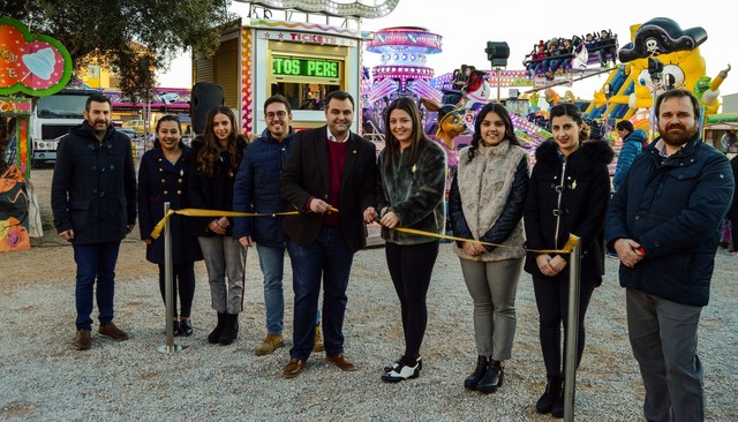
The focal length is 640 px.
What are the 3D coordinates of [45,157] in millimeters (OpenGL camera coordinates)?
(-11798, 1956, -23438)

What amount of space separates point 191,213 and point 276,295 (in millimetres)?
837

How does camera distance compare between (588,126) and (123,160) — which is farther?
(123,160)

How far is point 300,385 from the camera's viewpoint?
3.96 meters

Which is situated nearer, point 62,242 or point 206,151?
point 206,151

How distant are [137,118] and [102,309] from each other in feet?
119

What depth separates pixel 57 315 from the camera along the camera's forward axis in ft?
18.1

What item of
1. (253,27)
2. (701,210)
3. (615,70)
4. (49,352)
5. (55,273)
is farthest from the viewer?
(615,70)

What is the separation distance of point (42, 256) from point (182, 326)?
4.25 meters

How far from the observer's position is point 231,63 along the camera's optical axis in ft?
30.5

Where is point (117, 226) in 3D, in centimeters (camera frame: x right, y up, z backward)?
(-188, -12, -479)

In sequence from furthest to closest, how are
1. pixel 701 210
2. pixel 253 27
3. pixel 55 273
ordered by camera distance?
pixel 253 27 → pixel 55 273 → pixel 701 210

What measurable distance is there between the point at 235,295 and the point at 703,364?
3324 mm

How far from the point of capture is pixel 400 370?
4.04 m

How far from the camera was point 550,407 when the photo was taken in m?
3.56

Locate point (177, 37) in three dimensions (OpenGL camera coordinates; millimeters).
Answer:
(-2743, 2479, -9180)

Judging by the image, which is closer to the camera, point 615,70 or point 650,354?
point 650,354

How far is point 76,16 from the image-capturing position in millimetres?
8609

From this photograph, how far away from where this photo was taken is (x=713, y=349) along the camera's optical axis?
15.6ft

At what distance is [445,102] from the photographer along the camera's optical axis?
653 inches

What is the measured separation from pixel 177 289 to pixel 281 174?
163 centimetres

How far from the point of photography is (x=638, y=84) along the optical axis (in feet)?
73.2

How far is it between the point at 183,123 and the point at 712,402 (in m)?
33.6
